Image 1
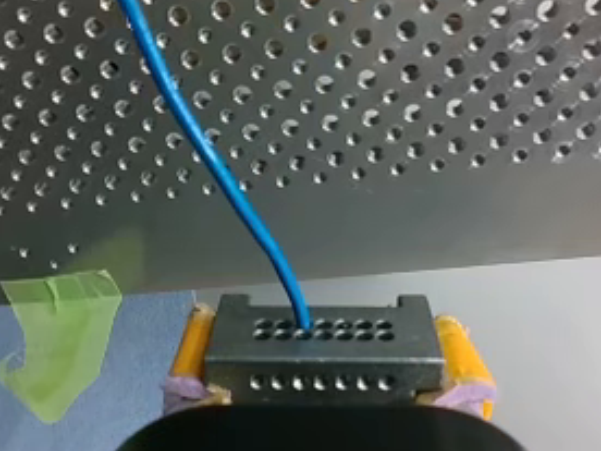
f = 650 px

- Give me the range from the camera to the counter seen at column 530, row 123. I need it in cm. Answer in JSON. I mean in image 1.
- {"estimate_cm": 31.4}
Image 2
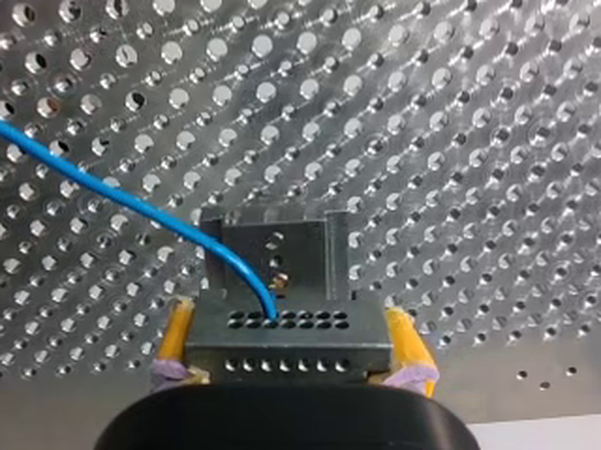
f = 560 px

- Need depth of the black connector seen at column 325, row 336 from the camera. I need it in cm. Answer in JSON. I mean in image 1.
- {"estimate_cm": 11.6}
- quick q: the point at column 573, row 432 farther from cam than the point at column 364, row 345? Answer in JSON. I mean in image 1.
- {"estimate": true}
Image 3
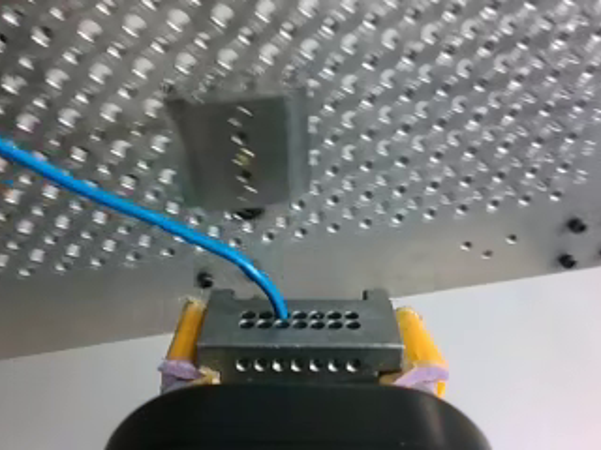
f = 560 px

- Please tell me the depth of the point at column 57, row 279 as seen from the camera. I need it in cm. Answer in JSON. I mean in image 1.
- {"estimate_cm": 39.8}
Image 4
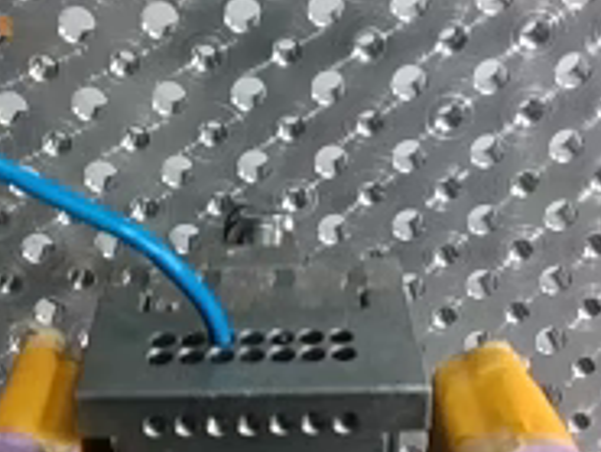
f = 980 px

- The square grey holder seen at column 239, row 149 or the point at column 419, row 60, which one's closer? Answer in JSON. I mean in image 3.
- {"estimate": "square grey holder seen at column 239, row 149"}
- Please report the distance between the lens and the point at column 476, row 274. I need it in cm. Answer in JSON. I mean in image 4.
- {"estimate_cm": 27.3}
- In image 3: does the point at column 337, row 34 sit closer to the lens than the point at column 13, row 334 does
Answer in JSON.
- {"estimate": true}
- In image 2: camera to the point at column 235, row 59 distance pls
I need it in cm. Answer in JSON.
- {"estimate_cm": 25.4}
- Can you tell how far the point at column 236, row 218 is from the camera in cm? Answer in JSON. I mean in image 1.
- {"estimate_cm": 36.0}
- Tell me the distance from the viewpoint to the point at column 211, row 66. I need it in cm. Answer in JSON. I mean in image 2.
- {"estimate_cm": 25.5}
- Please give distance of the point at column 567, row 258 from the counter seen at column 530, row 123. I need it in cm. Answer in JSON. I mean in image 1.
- {"estimate_cm": 8.8}
